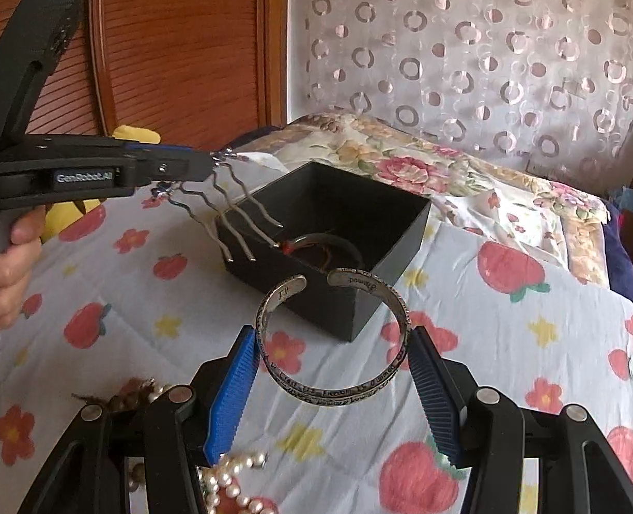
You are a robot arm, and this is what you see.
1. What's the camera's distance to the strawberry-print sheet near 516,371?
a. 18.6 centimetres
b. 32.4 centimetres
a. 18.6 centimetres
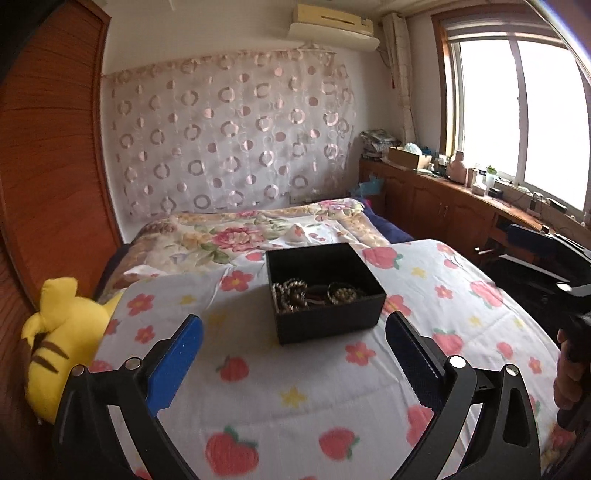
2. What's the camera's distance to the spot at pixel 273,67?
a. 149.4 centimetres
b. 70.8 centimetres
a. 149.4 centimetres
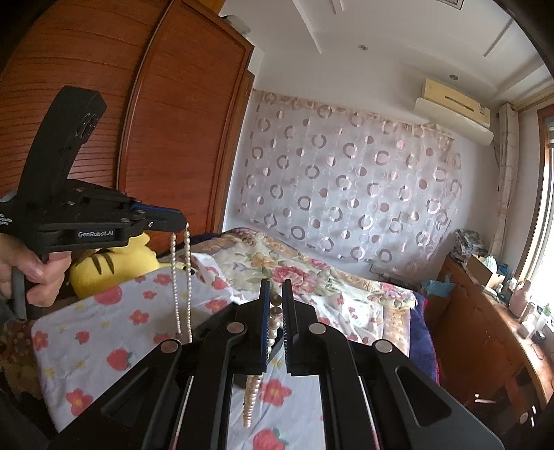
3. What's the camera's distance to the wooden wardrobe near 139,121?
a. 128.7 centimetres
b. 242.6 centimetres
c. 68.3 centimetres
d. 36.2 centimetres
c. 68.3 centimetres
